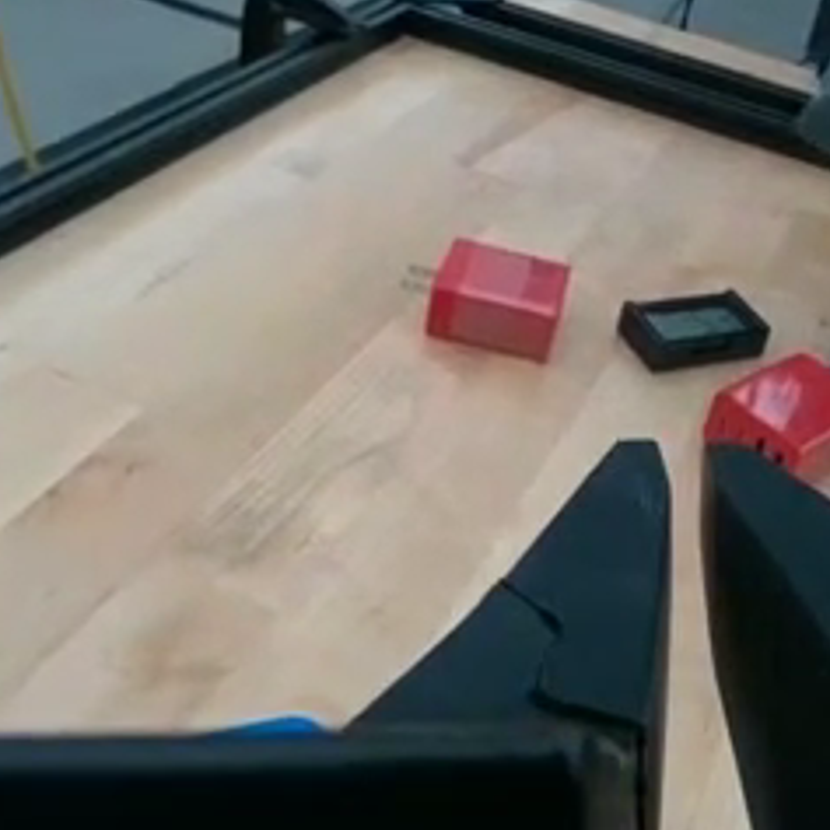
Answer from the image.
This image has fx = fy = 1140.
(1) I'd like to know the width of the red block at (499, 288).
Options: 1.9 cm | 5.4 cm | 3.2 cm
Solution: 5.4 cm
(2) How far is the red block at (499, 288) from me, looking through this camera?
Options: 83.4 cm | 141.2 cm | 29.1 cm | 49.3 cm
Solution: 49.3 cm
